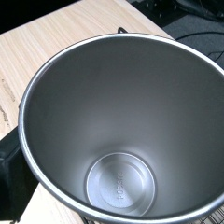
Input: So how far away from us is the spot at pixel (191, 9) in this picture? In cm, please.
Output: 139.0
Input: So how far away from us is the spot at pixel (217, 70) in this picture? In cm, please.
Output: 8.0
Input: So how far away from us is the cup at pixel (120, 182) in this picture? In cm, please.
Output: 11.6
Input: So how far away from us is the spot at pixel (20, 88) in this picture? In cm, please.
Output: 34.2
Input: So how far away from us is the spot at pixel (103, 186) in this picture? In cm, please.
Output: 11.4
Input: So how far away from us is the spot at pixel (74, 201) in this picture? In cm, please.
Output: 5.4
